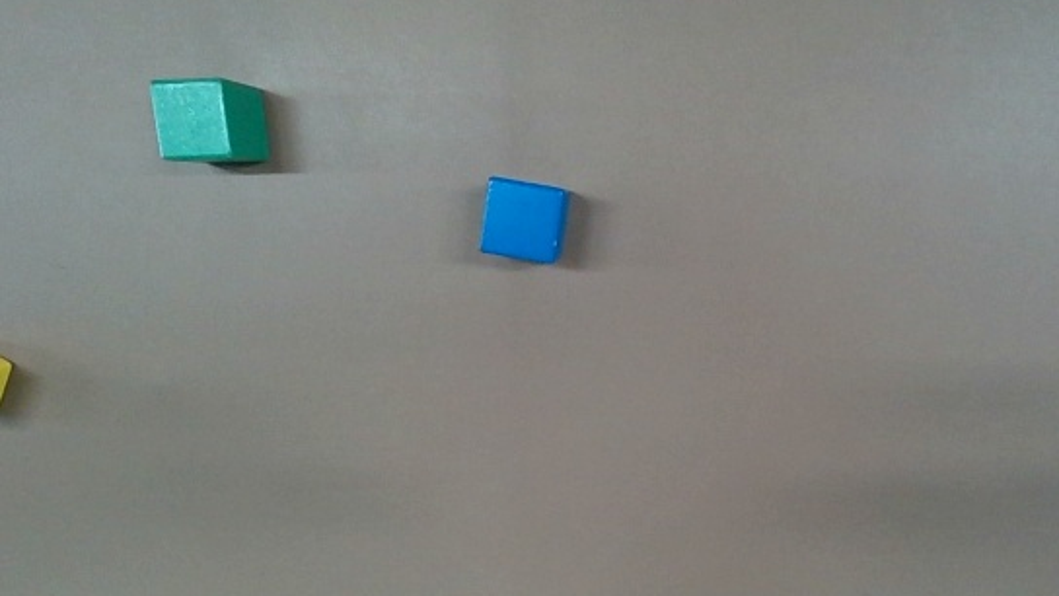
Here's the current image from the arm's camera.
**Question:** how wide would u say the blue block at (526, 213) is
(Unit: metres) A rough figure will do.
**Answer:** about 0.05 metres

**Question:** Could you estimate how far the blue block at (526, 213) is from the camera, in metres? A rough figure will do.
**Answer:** about 0.48 metres

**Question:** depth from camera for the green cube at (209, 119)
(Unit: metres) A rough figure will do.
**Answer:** about 0.48 metres

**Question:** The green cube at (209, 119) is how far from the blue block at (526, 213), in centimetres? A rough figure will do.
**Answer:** about 21 centimetres

